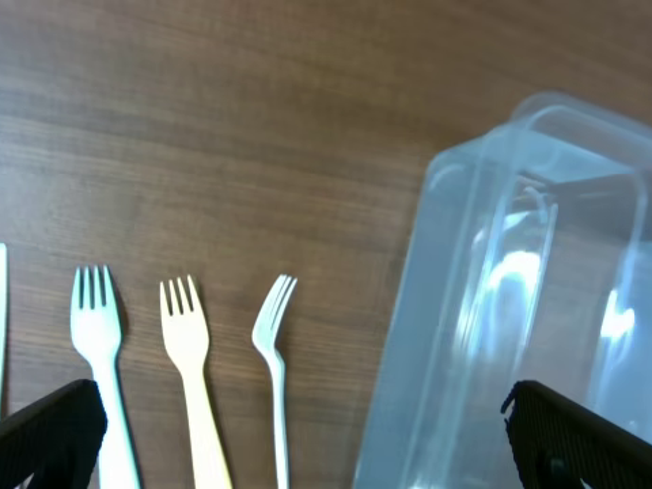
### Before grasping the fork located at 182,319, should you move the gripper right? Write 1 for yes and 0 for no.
0

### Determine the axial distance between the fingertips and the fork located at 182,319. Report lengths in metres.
I'd say 0.149 m.

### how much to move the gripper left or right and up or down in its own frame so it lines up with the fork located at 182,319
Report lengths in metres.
It's 0.077 m to the left and 0.086 m down.

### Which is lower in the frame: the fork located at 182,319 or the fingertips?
In the frame, the fingertips appear lower than the fork located at 182,319.

